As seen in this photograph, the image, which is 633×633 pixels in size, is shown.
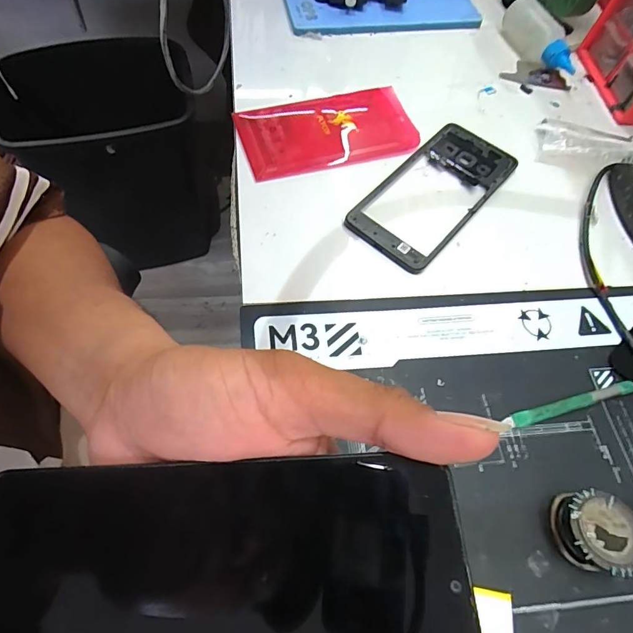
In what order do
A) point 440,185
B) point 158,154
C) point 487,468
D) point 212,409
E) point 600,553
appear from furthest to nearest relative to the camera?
point 158,154 > point 440,185 > point 487,468 > point 600,553 > point 212,409

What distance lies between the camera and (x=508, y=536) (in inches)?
9.70

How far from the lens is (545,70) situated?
463mm

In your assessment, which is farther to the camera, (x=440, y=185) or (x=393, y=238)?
(x=440, y=185)

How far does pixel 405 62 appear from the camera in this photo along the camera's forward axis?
0.552 metres

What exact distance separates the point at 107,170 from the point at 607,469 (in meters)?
0.920

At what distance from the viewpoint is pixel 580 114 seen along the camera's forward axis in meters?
0.449

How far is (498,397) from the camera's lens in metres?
0.283

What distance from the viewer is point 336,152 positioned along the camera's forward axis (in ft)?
1.190

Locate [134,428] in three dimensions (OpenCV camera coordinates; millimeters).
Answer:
(-66, 40, 141)

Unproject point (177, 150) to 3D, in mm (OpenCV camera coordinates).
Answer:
(-287, -337, 806)

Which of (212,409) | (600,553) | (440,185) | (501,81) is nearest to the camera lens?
(212,409)

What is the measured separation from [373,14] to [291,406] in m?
0.498

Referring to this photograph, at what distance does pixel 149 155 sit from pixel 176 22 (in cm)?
55.9

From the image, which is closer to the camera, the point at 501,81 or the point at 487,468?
the point at 487,468

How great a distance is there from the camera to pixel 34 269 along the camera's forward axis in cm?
23.5

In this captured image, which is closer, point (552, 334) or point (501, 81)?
point (552, 334)

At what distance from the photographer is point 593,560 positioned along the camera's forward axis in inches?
8.88

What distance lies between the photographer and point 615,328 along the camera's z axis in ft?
1.034

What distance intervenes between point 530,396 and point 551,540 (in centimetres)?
8.4

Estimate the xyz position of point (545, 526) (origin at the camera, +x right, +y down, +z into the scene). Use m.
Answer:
(0.132, 0.123, 0.252)

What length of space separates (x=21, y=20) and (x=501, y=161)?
1.226 m

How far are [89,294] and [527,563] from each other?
0.286m
